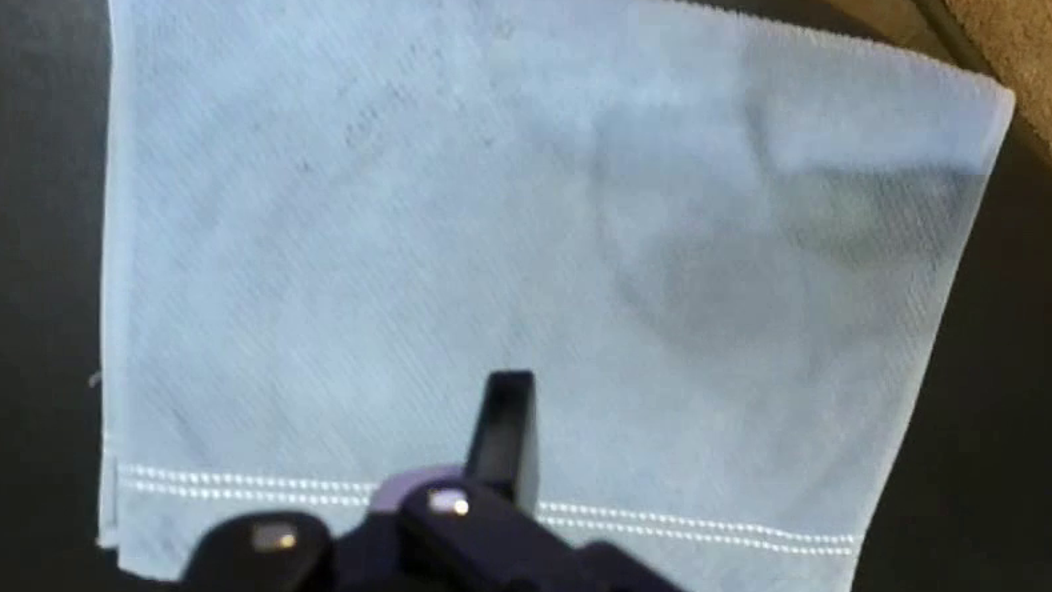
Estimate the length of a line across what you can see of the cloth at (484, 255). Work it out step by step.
Physical size ~ 43.2 cm
Opposite edges: (103, 227), (949, 291)
Size in pixels = sqrt((949 - 103)**2 + (291 - 227)**2) = 848 px
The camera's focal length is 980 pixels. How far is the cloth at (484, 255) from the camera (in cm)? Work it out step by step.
Distance from the camera = focal length * physical size / size in pixels = 980 * 43.2 / 848 = 49.9 cm
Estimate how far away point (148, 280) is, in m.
0.49
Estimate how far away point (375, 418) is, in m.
0.52
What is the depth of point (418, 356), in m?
0.51
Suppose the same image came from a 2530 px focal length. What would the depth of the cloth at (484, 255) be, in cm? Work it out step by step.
Distance from the camera = focal length * physical size / size in pixels = 2530 * 43.2 / 848 = 128.9 cm
